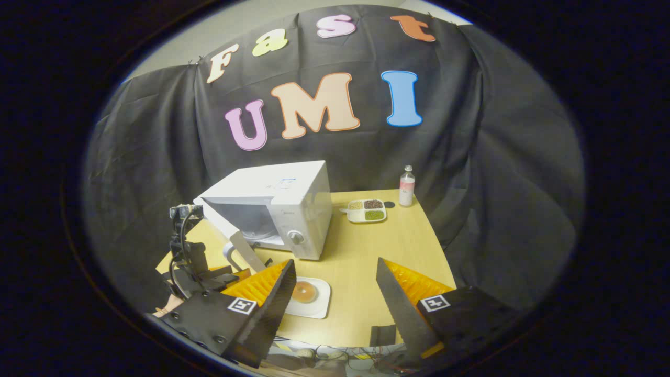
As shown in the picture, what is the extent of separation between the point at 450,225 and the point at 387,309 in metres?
0.78

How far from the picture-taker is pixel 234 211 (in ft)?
2.08

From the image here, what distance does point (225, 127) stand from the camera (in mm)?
742

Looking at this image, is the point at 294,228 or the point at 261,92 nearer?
the point at 294,228

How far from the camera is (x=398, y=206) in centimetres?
67.8

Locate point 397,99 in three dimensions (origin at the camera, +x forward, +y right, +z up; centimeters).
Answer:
(57.1, 26.4, 45.0)

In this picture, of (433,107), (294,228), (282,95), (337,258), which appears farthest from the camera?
(282,95)

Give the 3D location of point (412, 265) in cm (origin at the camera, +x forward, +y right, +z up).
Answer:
(39.7, 21.9, -23.3)

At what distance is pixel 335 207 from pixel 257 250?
0.40 meters

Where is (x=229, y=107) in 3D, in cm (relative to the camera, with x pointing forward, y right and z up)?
(67.3, -58.1, 53.5)

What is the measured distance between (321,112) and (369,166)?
354 millimetres

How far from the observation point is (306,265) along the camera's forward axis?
1.548 feet

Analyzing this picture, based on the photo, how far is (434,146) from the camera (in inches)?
25.48

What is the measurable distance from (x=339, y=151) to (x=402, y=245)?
0.52 m

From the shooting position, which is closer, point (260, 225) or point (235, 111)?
point (260, 225)

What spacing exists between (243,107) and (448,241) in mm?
1503

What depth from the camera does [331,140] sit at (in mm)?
724

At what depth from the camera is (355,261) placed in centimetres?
45.8

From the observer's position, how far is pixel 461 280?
682mm

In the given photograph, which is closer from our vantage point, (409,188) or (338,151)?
(409,188)

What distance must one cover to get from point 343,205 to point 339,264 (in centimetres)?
34.3

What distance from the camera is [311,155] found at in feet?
2.55

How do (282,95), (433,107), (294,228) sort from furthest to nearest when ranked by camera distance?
(282,95) > (433,107) > (294,228)
